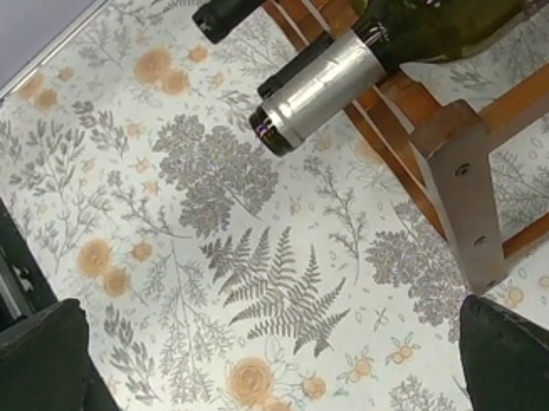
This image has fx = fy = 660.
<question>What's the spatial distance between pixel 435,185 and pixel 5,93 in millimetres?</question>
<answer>about 665 mm</answer>
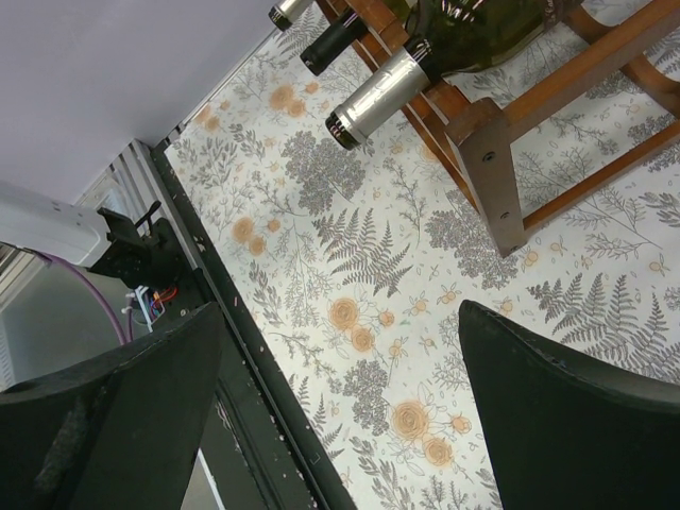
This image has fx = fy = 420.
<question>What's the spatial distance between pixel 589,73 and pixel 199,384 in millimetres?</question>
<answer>about 244 mm</answer>
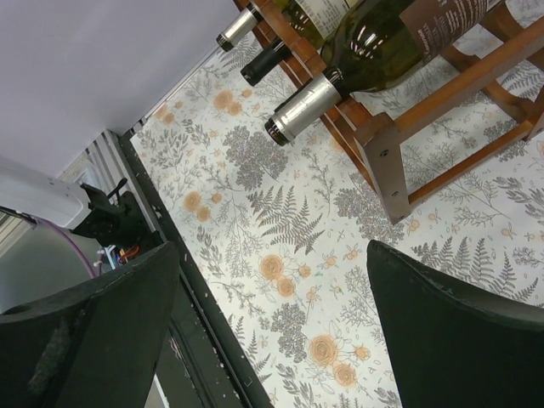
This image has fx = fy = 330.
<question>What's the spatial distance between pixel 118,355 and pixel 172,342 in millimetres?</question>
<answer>about 535 mm</answer>
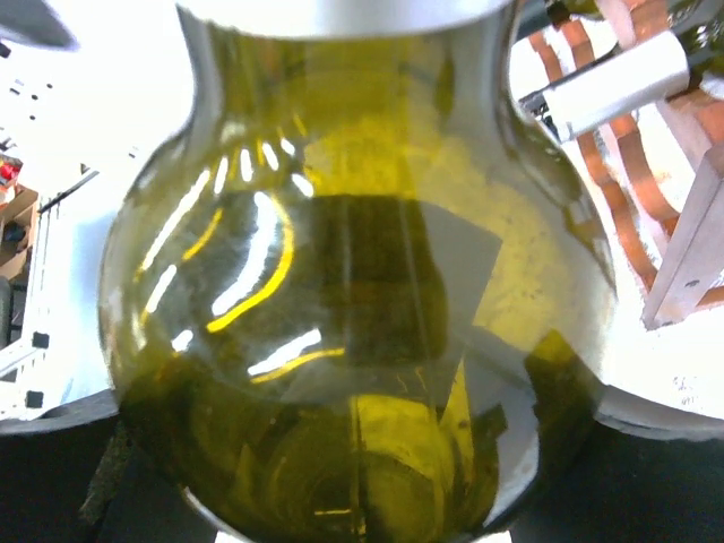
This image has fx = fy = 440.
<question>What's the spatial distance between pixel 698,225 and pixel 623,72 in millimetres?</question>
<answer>about 81 mm</answer>
